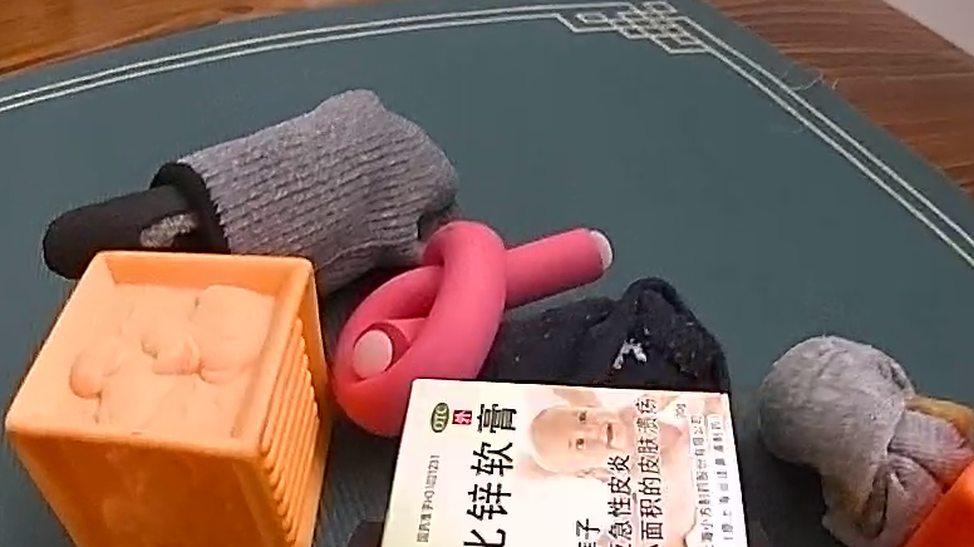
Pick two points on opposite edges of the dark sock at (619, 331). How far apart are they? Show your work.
Physical size ≈ 4.9 cm
Opposite edges: (500, 327), (715, 335)
Apparent size = √((715 - 500)² + (335 - 327)²) = 215 px
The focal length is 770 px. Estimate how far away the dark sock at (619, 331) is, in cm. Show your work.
Distance from the camera = focal length · physical size / apparent size = 770 · 4.9 / 215 = 17.5 cm
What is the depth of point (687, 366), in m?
0.171
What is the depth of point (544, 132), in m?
0.312
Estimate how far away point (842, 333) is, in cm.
24.5
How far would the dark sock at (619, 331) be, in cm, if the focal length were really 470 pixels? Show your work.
Distance from the camera = focal length · physical size / apparent size = 470 · 4.9 / 215 = 10.7 cm
